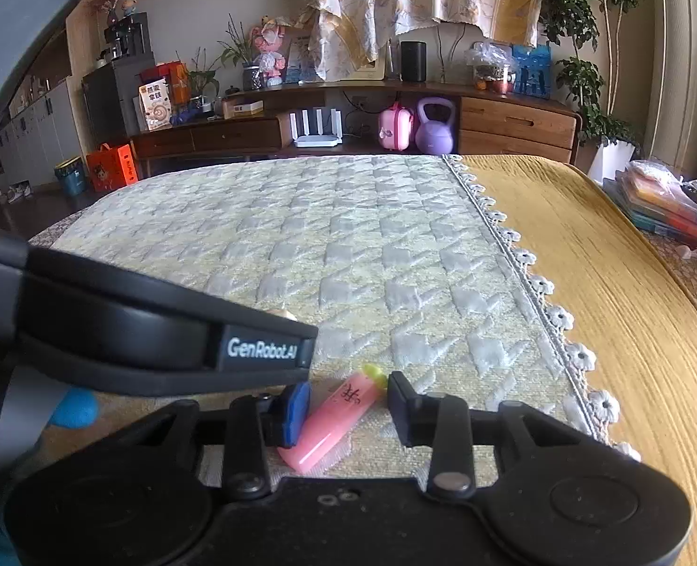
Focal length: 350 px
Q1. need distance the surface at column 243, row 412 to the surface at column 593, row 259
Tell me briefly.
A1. Around 299 mm.

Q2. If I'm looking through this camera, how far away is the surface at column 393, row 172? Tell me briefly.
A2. About 407 mm from the camera.

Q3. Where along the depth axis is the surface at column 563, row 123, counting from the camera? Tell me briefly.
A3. Looks like 1138 mm.

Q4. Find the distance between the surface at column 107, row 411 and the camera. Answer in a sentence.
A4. I'd say 156 mm.

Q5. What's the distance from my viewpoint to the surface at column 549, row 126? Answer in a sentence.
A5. I'd estimate 1168 mm.

